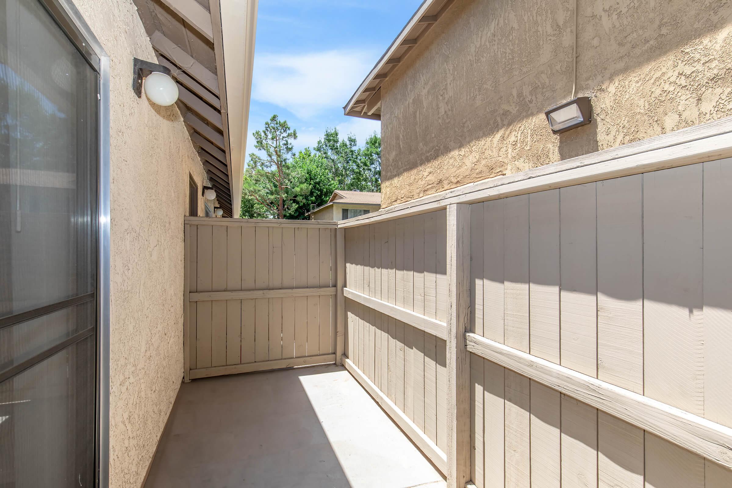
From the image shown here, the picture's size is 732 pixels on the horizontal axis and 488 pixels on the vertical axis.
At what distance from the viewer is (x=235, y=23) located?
174cm

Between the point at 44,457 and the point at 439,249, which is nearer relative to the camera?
the point at 44,457

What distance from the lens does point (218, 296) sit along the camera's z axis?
4.16 meters

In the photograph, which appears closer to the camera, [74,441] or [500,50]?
[74,441]

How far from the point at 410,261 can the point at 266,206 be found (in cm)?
2001

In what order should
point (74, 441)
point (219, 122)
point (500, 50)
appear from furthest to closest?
point (219, 122) > point (500, 50) > point (74, 441)

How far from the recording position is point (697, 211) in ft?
3.59

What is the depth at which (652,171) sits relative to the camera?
1.20 m

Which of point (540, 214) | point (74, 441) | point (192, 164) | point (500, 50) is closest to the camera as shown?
point (74, 441)

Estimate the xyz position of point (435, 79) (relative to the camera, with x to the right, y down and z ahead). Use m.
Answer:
(0.65, -1.54, 3.45)

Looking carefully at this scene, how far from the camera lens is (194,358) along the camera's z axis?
13.5 ft

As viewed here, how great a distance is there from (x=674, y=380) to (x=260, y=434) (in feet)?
9.13

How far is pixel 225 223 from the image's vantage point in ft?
13.7

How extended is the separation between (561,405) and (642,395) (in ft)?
1.23

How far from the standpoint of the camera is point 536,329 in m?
1.67

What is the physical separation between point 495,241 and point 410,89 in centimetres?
264

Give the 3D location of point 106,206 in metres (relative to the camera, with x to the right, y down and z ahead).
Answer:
(-1.04, -0.15, 1.47)

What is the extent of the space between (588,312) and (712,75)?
3.38 feet

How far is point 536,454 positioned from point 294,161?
23.6 meters

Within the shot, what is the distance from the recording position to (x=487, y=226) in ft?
6.50

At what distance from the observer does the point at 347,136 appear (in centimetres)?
3284

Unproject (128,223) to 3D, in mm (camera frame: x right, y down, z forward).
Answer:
(-1166, -99, 1803)

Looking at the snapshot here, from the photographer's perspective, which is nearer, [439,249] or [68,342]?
[68,342]
